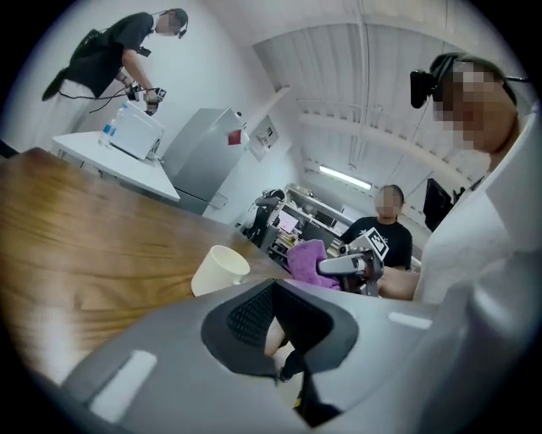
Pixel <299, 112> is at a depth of 2.2 m.
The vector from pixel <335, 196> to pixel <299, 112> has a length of 2.5 m.
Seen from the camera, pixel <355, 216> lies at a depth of 3.3 m.
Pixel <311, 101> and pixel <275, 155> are 1.2 m apart.
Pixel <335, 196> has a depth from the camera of 3.6 m.
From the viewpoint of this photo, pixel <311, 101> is 1.8 m away.
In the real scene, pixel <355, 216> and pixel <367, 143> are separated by 2.0 m, point to point.
